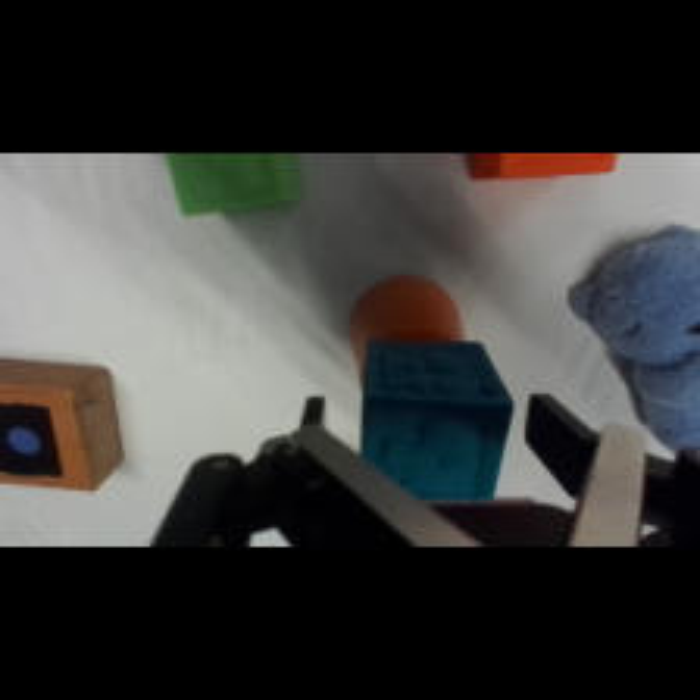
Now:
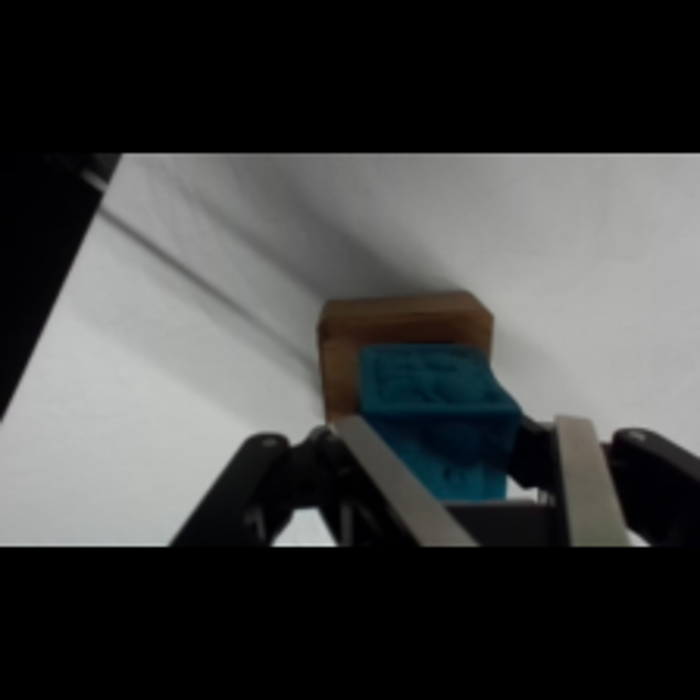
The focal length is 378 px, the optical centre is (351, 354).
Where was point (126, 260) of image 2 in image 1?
out of view
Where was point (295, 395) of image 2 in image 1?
out of view
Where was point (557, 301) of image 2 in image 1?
[171, 383]
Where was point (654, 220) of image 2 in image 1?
[226, 337]
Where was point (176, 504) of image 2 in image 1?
out of view
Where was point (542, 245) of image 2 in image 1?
[150, 342]
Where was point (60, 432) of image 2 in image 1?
out of view
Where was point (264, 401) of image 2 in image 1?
out of view
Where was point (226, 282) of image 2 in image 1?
out of view
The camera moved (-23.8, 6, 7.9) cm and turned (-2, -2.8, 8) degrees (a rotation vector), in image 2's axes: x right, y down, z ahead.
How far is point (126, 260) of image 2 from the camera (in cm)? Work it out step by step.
In image 1: out of view, so can't triangulate
Depth by eye: about 21.7 cm
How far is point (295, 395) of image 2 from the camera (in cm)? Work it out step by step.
In image 1: out of view, so can't triangulate
Depth by eye: about 24.8 cm
